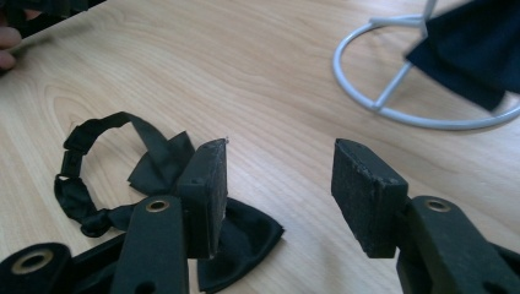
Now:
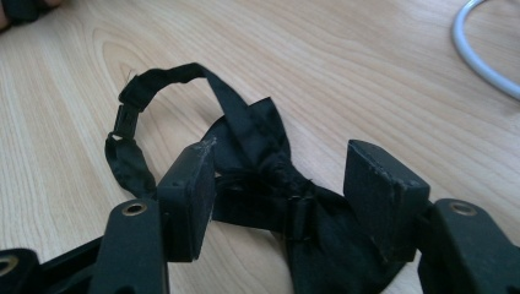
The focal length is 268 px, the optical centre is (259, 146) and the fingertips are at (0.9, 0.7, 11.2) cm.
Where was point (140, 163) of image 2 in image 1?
[84, 196]
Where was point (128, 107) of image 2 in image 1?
[72, 152]
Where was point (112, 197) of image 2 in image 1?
[62, 228]
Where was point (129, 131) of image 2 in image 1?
[74, 171]
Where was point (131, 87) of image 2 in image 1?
[74, 135]
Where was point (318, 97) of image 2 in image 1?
[229, 125]
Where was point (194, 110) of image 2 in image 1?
[131, 148]
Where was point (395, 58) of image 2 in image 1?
[290, 87]
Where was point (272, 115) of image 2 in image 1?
[186, 145]
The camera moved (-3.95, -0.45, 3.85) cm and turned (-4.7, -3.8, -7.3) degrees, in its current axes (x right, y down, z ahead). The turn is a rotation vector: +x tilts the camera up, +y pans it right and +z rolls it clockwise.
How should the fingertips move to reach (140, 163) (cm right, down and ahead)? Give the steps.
In image 1: (84, 196)
Lens distortion: small
Corrected for the turn = (84, 196) rotated by (4.7, 3.8, 7.3) degrees = (106, 152)
Parallax in x = 106 - 140 = -34 px
Pixels from centre = 106 - 259 = -153 px
Depth = (focal length * move right - pixels from centre * move ahead) / parallax = (268 * (-3.95) - (-153) * 3.85) / (-34) = (-1058.6 - (-589.05)) / (-34) = -469.55 / (-34) = 13.8 cm
Right of the camera = (x - centre x) * depth / focal length = (140 - 259) * 13.8 / 268 = -6.1 cm
Down from the camera = (y - centre y) * depth / focal length = (163 - 146) * 13.8 / 268 = 0.9 cm
From the fingertips = (right, down, depth) - fingertips = (-6.1, 0.9, 13.8) - (0.9, 0.7, 11.2) = (-7.0, 0.2, 2.6) cm
Is that point where the fingertips would close? no
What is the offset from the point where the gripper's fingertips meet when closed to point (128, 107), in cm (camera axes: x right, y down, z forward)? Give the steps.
In image 1: (72, 152)
Lens distortion: small
Corrected for the turn = (72, 152) rotated by (4.7, 3.8, 7.3) degrees = (98, 108)
Parallax in x = 98 - 128 = -30 px
Pixels from centre = 98 - 259 = -161 px
Depth = (focal length * move right - pixels from centre * move ahead) / parallax = (268 * (-3.95) - (-161) * 3.85) / (-30) = (-1058.6 - (-619.85)) / (-30) = -438.75 / (-30) = 14.6 cm
Right of the camera = (x - centre x) * depth / focal length = (128 - 259) * 14.6 / 268 = -7.1 cm
Down from the camera = (y - centre y) * depth / focal length = (107 - 146) * 14.6 / 268 = -2.1 cm
From the fingertips = (right, down, depth) - fingertips = (-7.1, -2.1, 14.6) - (0.9, 0.7, 11.2) = (-8.0, -2.8, 3.4) cm
Is that point where the fingertips would close? no
